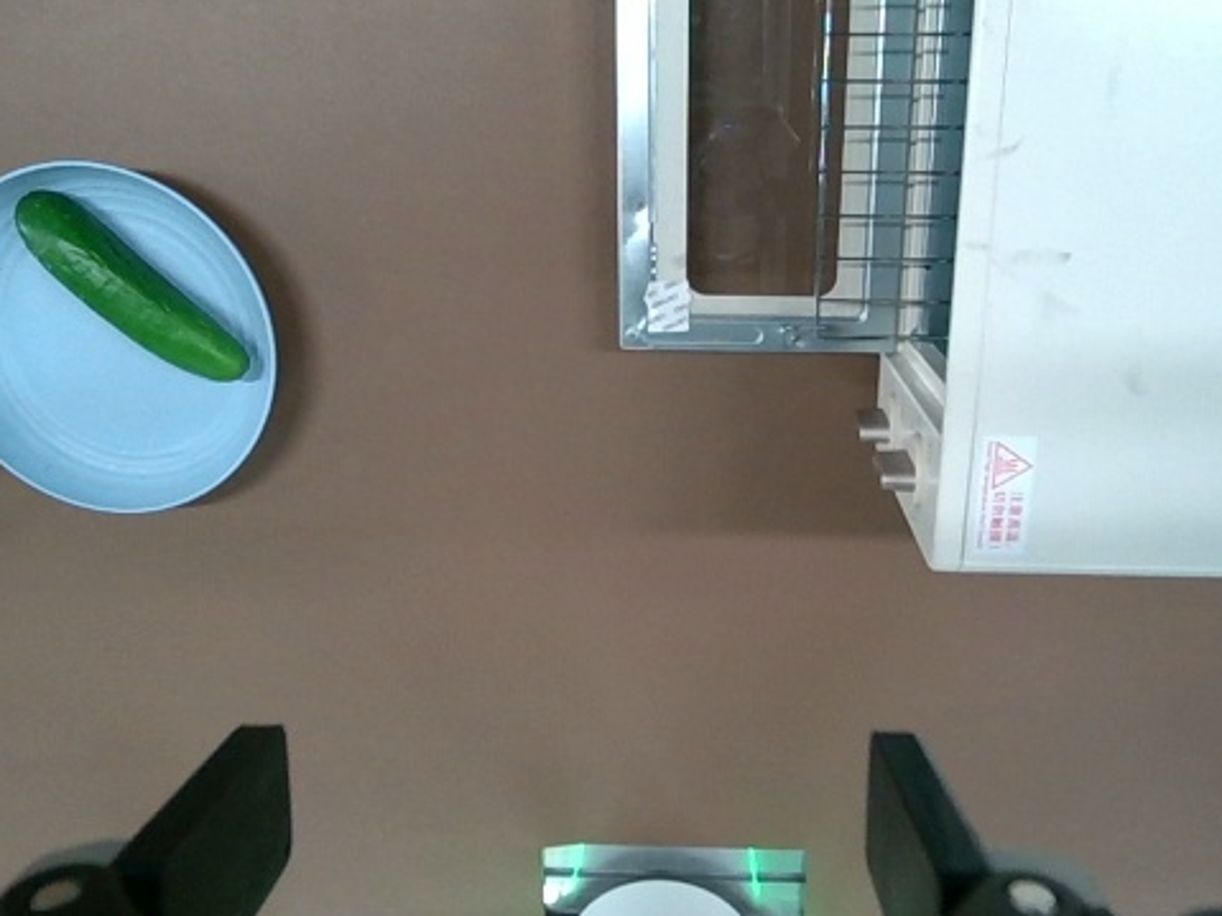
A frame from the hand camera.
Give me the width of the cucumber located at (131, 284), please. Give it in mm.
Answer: Just about 42 millimetres.
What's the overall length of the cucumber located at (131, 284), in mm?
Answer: Somewhere around 162 millimetres.
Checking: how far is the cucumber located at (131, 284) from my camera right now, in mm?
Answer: It's 591 millimetres away.
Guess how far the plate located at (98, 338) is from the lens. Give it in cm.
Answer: Looks like 63.3 centimetres.
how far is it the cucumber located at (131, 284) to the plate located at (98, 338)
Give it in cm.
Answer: About 6.8 centimetres, straight-line.
